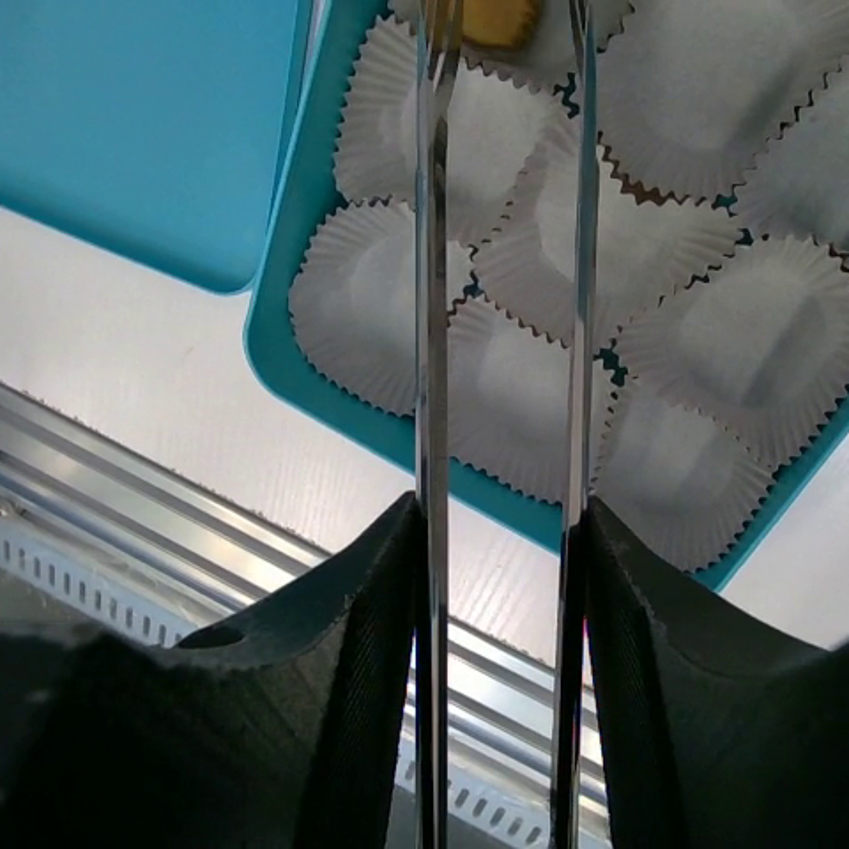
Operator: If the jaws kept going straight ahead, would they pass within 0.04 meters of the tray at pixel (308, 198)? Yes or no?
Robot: no
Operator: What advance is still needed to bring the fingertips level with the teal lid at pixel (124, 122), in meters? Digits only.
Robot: 0.193
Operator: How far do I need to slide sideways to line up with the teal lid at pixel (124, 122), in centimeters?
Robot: 15.8 left
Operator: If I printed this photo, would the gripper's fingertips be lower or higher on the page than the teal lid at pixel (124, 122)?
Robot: lower
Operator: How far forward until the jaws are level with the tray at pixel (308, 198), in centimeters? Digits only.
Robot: 12.5
